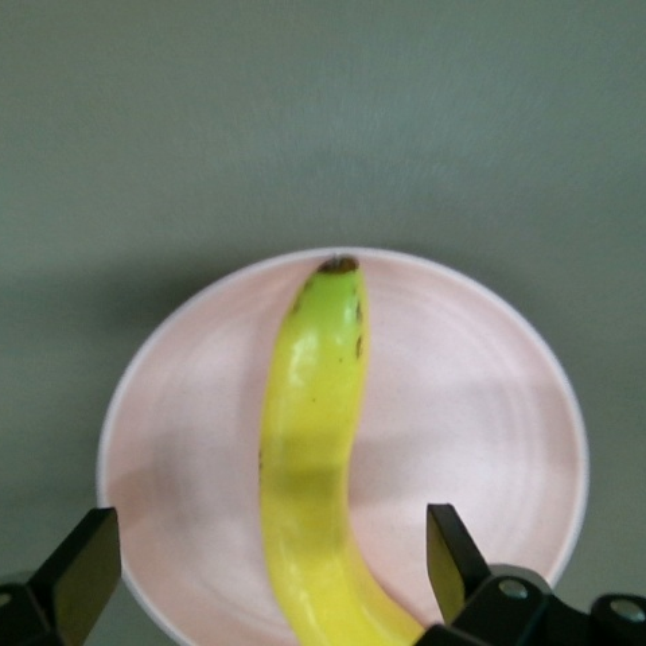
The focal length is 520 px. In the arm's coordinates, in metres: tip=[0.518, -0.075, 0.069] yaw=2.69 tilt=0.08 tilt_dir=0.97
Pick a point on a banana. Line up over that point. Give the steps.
Banana: at (329, 595)
Spot straight below the gripper: (279, 463)
Error right in the image ≈ 0.020 m
Error up in the image ≈ -0.059 m
Image right, in the arm's axes = (cos(yaw), sin(yaw)) = (cos(2.69), sin(2.69)) = (-0.900, 0.436)
Image up, in the arm's axes = (-sin(yaw), cos(yaw)) = (-0.436, -0.900)
Move = error right × image right + error up × image up = 0.020 × (-0.900, 0.436) + (-0.059) × (-0.436, -0.900) = (0.008, 0.062) m
Goal = tip + move = (0.518, -0.075) + (0.008, 0.062) = (0.526, -0.013) m
Distance to move = √(0.008² + 0.062²) = 0.063 m
Lined up before the move (within 0.02 m)? 0.063 ≥ 0.02, so no
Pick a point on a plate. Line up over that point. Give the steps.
Plate: at (473, 420)
Spot straight below the gripper: (279, 463)
Error right in the image ≈ 0.083 m
Error up in the image ≈ 0.006 m
Image right, in the arm's axes = (cos(yaw), sin(yaw)) = (cos(2.69), sin(2.69)) = (-0.900, 0.436)
Image up, in the arm's axes = (-sin(yaw), cos(yaw)) = (-0.436, -0.900)
Move = error right × image right + error up × image up = 0.083 × (-0.900, 0.436) + 0.006 × (-0.436, -0.900) = (-0.077, 0.031) m
Goal = tip + move = (0.518, -0.075) + (-0.077, 0.031) = (0.441, -0.044) m
Distance to move = √((-0.077)² + 0.031²) = 0.083 m
Lined up before the move (within 0.02 m)? 0.083 ≥ 0.02, so no
